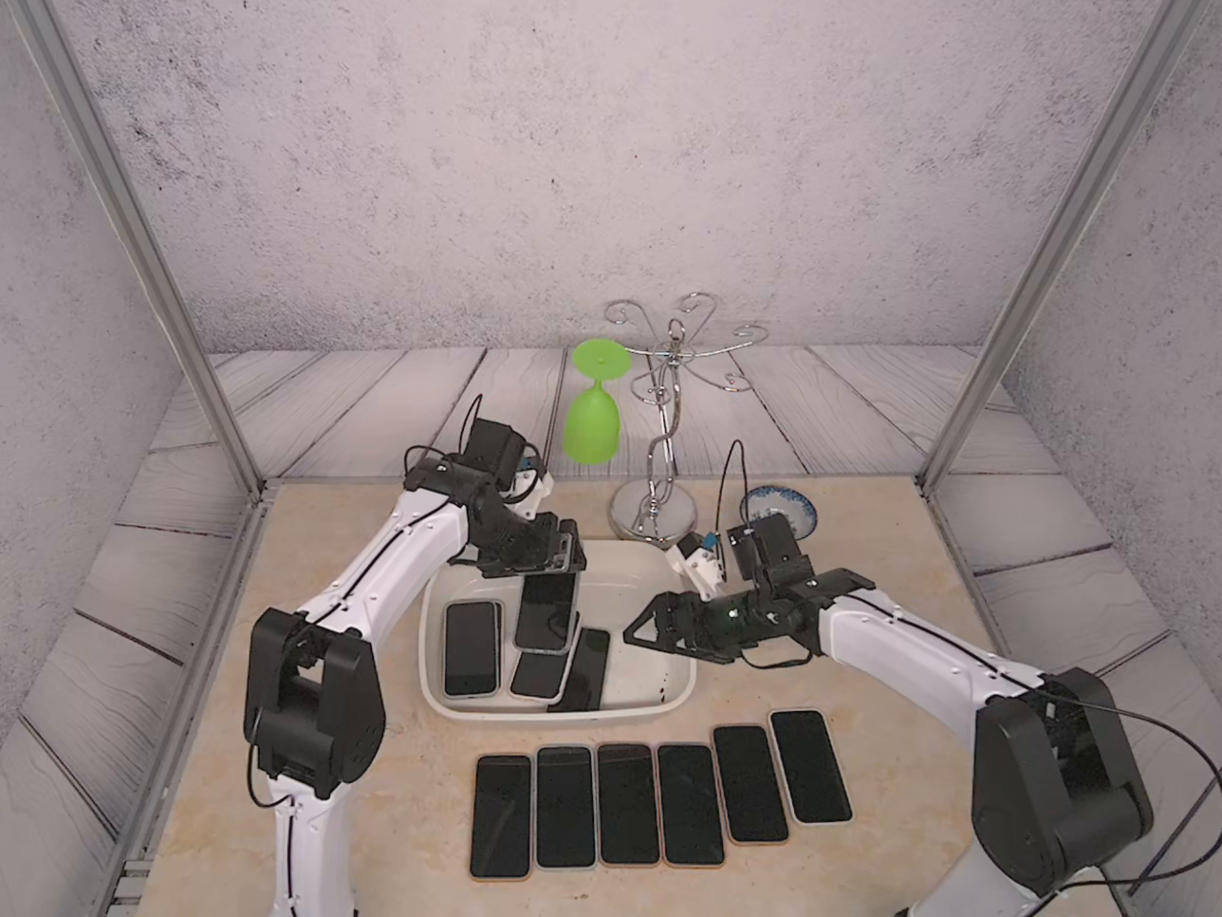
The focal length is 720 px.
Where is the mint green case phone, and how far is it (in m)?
(474, 643), 0.983 m
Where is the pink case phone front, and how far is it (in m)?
(686, 828), 0.849 m
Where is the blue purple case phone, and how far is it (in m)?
(813, 771), 0.901 m
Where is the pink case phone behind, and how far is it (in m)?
(624, 778), 0.887 m
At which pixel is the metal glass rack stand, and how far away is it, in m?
(658, 511), 1.174 m
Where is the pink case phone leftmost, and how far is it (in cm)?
(578, 692), 95.9 cm
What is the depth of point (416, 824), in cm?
86.7
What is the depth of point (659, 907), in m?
0.803
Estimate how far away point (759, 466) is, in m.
1.262
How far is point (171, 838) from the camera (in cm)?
85.5
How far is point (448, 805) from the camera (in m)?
0.882
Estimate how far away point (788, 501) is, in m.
1.156
